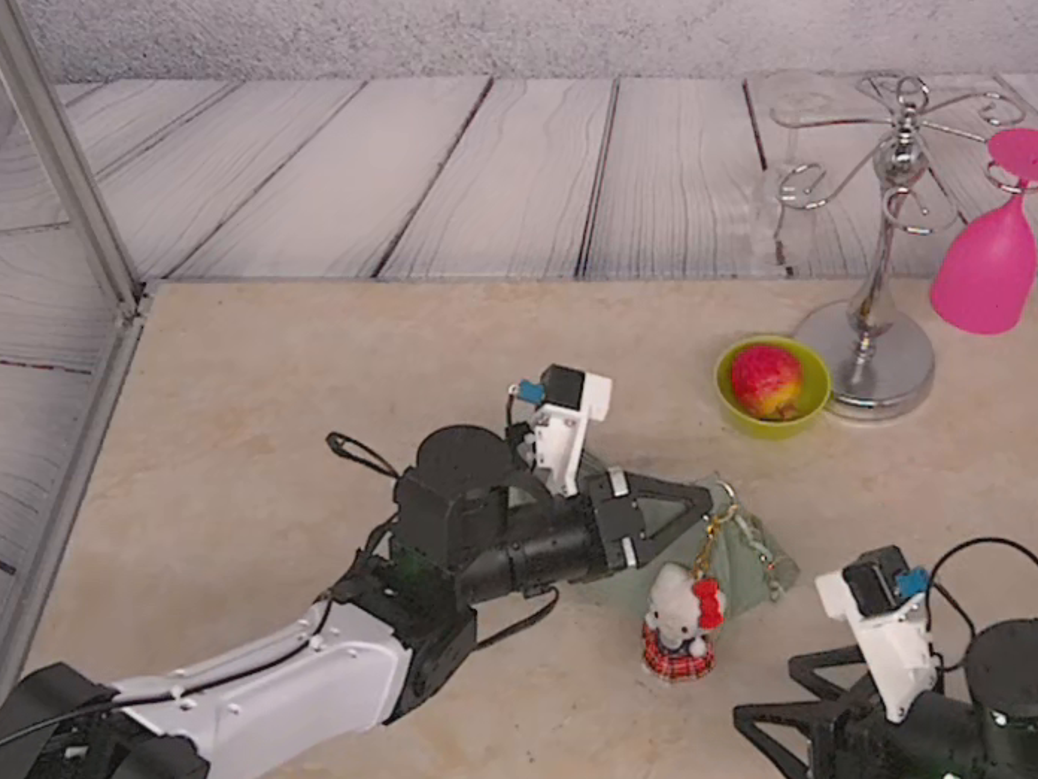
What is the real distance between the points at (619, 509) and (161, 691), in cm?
32.7
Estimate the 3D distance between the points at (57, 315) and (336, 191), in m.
0.30
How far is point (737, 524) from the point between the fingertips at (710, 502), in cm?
3.2
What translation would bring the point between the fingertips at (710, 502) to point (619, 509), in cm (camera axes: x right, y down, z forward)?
-6.5, 0.0, -4.3
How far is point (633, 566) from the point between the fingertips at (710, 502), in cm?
8.4
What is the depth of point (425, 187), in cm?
117.6
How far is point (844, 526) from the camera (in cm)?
104.2
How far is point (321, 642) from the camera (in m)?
0.59
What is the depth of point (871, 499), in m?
1.06
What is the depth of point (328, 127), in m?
1.13
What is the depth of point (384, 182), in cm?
117.8
